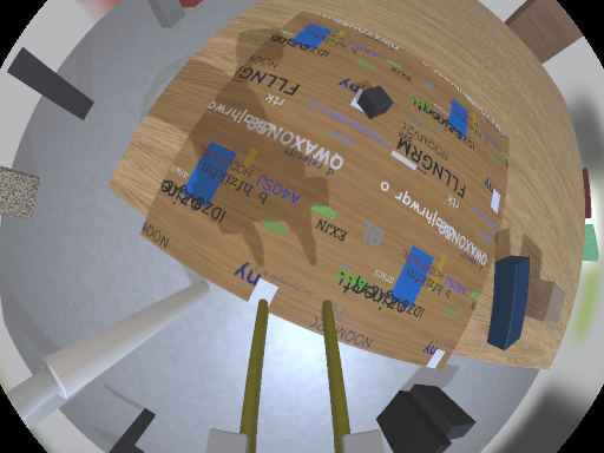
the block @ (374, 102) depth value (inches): 6.2
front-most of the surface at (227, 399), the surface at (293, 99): surface at (293, 99)
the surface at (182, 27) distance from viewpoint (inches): 42.3
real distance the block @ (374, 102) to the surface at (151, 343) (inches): 61.6
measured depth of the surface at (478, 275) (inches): 7.1
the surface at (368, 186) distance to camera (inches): 6.9
